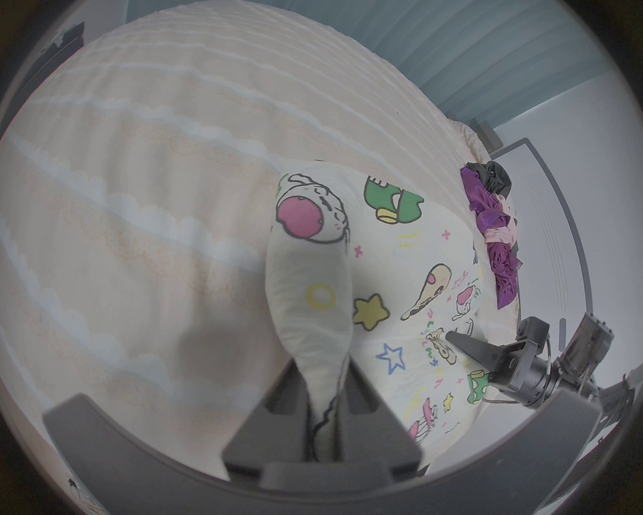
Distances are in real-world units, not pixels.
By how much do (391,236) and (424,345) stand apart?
0.320 ft

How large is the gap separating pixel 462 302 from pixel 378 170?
0.166 metres

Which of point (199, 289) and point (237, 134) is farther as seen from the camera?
point (237, 134)

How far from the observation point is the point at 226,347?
0.252ft

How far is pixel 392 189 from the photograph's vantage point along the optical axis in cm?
11.3

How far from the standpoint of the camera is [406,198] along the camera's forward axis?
113mm

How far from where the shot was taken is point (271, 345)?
8.8 centimetres

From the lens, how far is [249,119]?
0.373ft

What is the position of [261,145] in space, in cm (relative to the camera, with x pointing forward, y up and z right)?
(11.3, 8.5, -4.5)

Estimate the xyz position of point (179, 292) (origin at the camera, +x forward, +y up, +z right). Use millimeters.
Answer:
(72, -18, -72)

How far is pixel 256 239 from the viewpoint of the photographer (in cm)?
9.8

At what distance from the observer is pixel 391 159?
0.637 feet

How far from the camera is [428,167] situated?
0.840 feet

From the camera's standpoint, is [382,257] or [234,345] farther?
[382,257]

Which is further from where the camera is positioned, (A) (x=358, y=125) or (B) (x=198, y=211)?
(A) (x=358, y=125)

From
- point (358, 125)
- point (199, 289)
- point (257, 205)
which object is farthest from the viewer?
point (358, 125)

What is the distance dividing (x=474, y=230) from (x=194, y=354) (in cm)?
51.1

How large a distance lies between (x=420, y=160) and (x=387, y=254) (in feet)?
0.818

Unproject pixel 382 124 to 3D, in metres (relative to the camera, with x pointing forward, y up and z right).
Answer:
(0.215, 0.201, 0.093)

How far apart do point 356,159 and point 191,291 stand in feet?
0.578

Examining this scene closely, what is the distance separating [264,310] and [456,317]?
18.6 cm

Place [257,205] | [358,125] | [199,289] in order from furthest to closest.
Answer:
[358,125] > [257,205] > [199,289]

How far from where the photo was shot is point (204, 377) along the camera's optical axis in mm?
67
